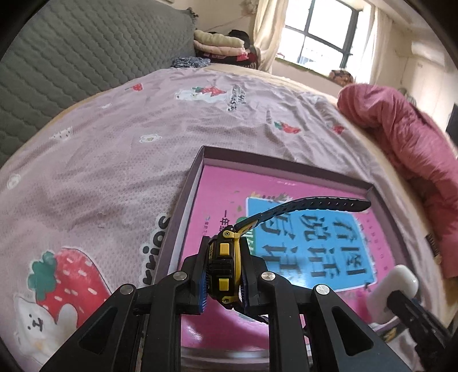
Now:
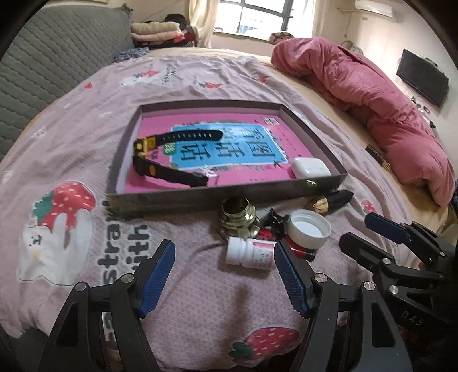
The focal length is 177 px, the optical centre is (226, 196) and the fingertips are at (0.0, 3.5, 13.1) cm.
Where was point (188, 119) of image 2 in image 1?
[268, 185]
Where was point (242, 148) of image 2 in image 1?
[337, 260]
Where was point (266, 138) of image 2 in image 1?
[358, 240]
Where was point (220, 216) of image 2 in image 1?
out of view
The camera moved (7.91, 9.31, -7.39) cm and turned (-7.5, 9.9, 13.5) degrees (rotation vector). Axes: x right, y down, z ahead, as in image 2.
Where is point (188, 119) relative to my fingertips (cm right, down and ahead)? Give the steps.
In image 1: (268, 185)
Lens distortion: too large to triangulate
Estimated depth ≈ 30.2 cm
Right of the camera ≈ -7.1 cm
Down from the camera ≈ -14.4 cm
From the fingertips = (right, down, depth) - fingertips = (-7.1, -14.4, 30.2) - (0.0, 3.5, 13.1) = (-7.1, -17.9, 17.1) cm
Between the fingers? no
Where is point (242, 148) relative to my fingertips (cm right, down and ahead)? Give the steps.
In image 1: (337, 260)
Lens distortion: too large to triangulate
Estimated depth ≈ 25.8 cm
Right of the camera ≈ 2.4 cm
Down from the camera ≈ -7.2 cm
From the fingertips = (right, down, depth) - fingertips = (2.4, -7.2, 25.8) - (0.0, 3.5, 13.1) = (2.4, -10.7, 12.7) cm
Between the fingers? no
